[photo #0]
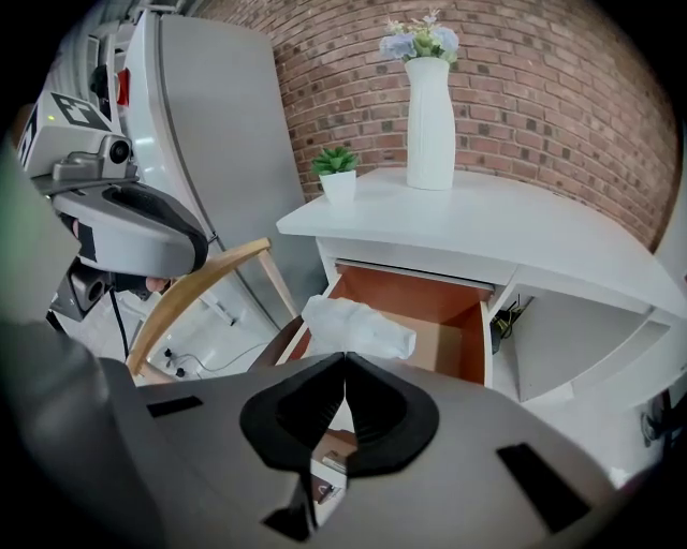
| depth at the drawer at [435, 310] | 12 inches. |
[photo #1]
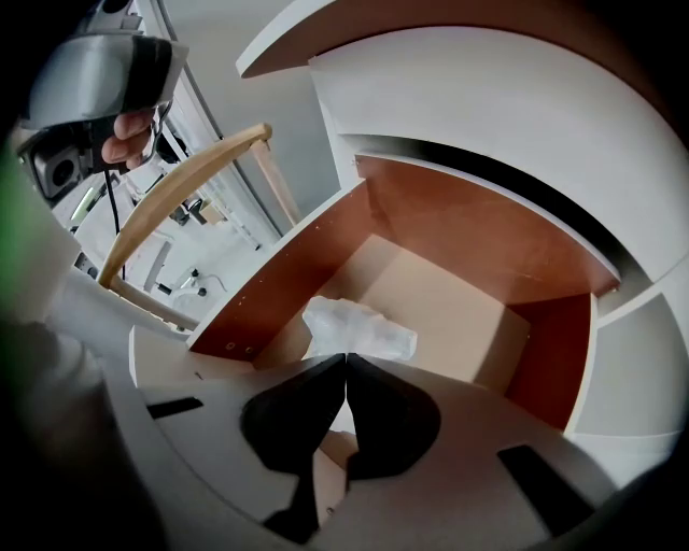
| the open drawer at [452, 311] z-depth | 7 inches. |
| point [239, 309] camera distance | 6 inches. |
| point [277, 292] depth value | 7 inches. |
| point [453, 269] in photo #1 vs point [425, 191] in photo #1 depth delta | 2 inches. |
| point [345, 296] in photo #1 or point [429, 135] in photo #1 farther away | Point [345, 296] in photo #1. |
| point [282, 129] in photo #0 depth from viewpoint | 22 inches. |
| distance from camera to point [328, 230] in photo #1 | 7 inches. |
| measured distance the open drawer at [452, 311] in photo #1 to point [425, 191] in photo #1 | 6 inches. |
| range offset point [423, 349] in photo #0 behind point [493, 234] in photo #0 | 6 inches. |
